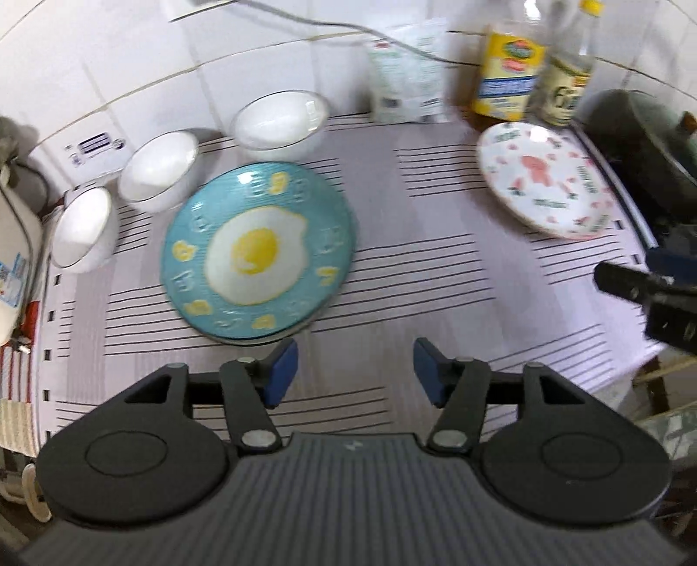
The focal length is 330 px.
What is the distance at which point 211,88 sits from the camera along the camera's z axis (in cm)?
34.5

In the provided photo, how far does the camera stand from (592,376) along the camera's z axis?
24.9cm

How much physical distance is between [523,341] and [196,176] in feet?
1.308

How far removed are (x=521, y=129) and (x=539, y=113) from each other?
85 millimetres

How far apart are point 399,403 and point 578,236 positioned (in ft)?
0.876

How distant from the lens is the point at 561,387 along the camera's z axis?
0.244 ft

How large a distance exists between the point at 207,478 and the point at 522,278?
1.069ft

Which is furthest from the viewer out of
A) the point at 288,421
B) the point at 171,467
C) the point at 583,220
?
the point at 583,220

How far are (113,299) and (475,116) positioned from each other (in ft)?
1.706

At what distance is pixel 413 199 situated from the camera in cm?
34.3

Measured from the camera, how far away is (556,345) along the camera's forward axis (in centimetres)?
26.8

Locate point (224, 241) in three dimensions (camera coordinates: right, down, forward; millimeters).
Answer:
(-129, -35, 317)

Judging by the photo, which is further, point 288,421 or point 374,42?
point 374,42

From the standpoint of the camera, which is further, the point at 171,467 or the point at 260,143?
the point at 260,143

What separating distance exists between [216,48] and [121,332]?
34.3 cm

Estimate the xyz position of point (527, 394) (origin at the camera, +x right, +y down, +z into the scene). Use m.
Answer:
(0.046, 0.031, 0.073)

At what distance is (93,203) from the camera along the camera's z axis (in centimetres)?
32.6

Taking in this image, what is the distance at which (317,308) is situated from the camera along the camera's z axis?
27.1 cm

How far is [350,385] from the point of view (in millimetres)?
259

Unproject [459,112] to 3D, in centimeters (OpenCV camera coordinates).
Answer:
(15.5, -23.3, 40.7)

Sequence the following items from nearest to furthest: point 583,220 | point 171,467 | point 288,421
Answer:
point 171,467 → point 288,421 → point 583,220

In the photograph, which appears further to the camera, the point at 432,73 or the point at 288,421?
the point at 432,73

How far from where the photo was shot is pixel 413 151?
0.378 metres
